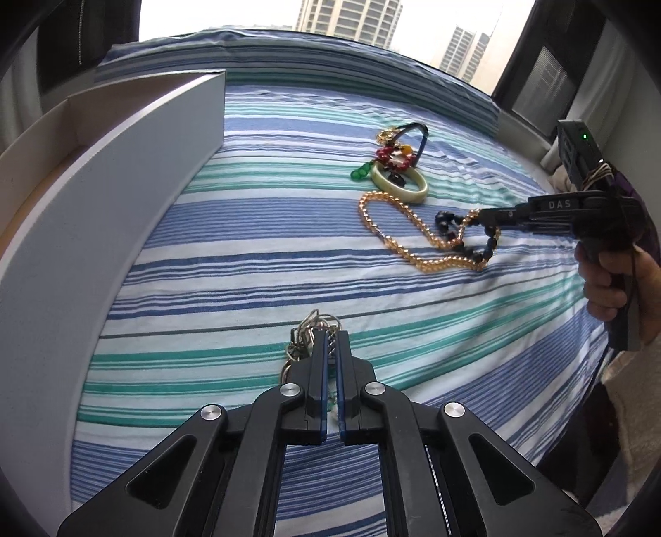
nearer the camera, the spot at pixel (426, 481) or the spot at pixel (211, 238)	The spot at pixel (426, 481)
nearer the camera, the spot at pixel (403, 184) or the spot at pixel (190, 140)	The spot at pixel (190, 140)
nearer the camera, the spot at pixel (438, 294) or the spot at pixel (515, 199)	The spot at pixel (438, 294)
distance from camera to the spot at pixel (256, 380)	14 centimetres
real distance the spot at pixel (426, 481) to the spot at pixel (190, 140)	28 centimetres
